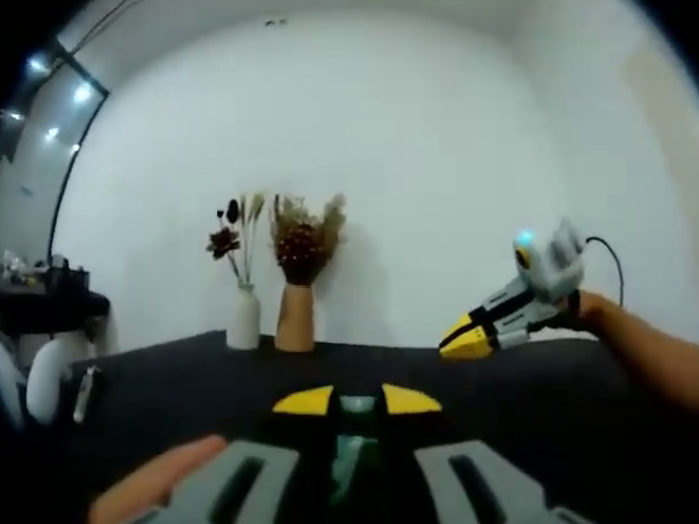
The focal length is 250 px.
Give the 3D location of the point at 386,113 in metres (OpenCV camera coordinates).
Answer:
(0.116, -0.493, 0.694)

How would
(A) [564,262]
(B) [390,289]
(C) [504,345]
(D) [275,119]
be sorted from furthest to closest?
(D) [275,119] → (B) [390,289] → (C) [504,345] → (A) [564,262]

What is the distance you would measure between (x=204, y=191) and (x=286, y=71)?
583 millimetres

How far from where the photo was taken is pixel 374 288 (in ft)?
2.062

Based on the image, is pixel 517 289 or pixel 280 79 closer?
pixel 517 289

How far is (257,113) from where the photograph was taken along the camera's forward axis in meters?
0.716

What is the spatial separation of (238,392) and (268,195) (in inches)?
22.09

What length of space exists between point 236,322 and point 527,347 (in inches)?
29.60

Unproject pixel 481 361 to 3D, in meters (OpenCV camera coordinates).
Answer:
(0.281, 0.212, 0.435)

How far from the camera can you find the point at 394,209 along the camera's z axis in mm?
651

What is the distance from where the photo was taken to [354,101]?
0.705 meters

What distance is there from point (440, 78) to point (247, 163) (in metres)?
0.795

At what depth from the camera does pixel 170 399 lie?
0.590ft

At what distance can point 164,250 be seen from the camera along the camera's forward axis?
2.183 feet

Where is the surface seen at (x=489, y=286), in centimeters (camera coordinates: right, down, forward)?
(40.0, 6.7, 61.5)

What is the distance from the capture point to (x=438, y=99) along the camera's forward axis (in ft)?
2.291

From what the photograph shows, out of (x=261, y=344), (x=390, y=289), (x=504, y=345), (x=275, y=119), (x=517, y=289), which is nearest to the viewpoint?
(x=504, y=345)

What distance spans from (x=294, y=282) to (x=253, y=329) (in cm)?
13.3

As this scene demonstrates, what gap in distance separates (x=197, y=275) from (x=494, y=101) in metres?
1.253

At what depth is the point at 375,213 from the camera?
0.652 metres

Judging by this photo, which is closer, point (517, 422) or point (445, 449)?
point (445, 449)

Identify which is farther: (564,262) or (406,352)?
(406,352)

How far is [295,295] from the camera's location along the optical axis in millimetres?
487
